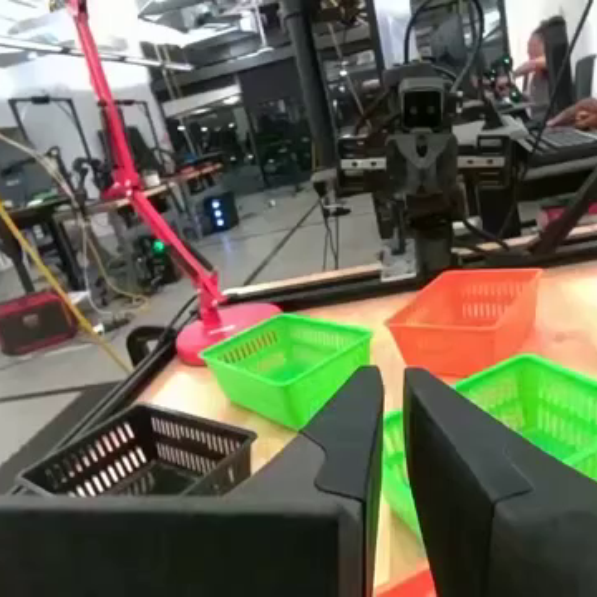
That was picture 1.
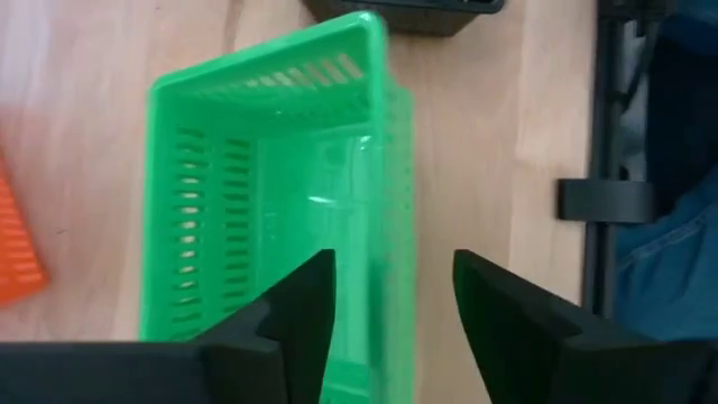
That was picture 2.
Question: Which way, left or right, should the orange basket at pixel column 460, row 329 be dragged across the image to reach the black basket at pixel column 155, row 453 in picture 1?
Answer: left

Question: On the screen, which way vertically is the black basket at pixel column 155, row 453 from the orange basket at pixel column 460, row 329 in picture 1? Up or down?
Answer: down

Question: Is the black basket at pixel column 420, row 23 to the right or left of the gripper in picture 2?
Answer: right

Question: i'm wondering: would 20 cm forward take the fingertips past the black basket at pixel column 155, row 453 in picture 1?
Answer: no

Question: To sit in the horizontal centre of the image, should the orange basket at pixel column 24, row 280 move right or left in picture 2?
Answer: right

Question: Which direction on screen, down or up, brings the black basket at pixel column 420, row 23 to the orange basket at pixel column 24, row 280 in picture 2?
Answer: down

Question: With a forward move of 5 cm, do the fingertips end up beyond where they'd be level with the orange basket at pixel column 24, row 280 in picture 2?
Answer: no

